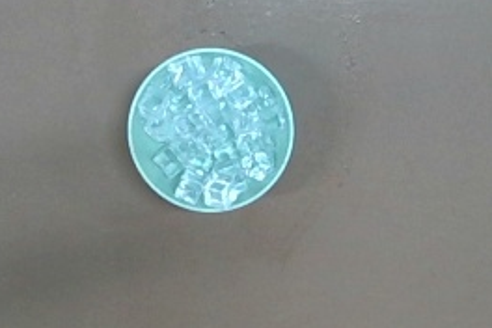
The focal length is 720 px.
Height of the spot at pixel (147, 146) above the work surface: 4.5 centimeters
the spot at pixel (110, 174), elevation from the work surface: 0.0 centimeters
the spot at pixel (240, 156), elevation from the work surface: 3.7 centimeters
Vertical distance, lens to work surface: 63.0 centimeters
